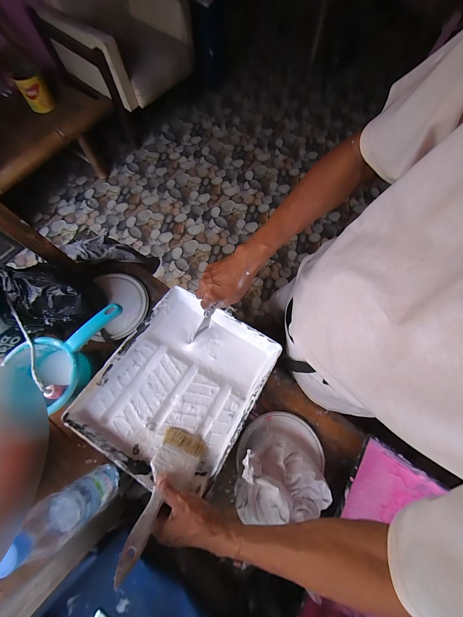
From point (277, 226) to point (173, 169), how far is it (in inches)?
69.02

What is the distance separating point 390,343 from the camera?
24.8cm

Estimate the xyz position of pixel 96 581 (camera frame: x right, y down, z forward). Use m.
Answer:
(-0.234, 0.473, 0.404)

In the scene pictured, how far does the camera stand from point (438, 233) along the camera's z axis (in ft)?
0.702

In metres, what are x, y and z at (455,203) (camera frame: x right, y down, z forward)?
(0.192, -0.090, 0.199)

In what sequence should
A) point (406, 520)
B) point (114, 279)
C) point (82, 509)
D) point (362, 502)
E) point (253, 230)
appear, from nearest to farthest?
point (406, 520), point (82, 509), point (362, 502), point (114, 279), point (253, 230)

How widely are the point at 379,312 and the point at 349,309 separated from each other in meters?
0.037

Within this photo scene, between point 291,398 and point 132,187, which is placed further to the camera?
point 132,187

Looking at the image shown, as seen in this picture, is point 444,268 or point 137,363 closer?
point 444,268

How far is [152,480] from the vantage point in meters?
0.403

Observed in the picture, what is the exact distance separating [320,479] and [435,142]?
1.735ft

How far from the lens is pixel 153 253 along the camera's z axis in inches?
59.96

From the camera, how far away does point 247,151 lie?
1.871m

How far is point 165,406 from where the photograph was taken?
1.593 ft

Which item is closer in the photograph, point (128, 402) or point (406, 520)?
point (406, 520)

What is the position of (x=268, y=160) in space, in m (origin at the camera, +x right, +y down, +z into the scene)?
(0.297, -1.185, 1.866)

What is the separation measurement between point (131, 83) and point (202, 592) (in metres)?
2.230

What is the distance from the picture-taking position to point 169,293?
549 millimetres

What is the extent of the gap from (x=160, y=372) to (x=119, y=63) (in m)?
1.849

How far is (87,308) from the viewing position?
51.9 centimetres

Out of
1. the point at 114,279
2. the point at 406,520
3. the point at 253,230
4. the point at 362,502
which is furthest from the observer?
the point at 253,230

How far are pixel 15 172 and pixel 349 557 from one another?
1.959 meters

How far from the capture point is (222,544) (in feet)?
1.031
